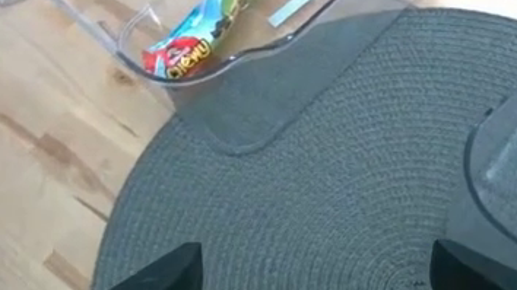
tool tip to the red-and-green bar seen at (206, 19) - 24.5 centimeters
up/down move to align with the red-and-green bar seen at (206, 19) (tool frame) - 4.8 centimeters up
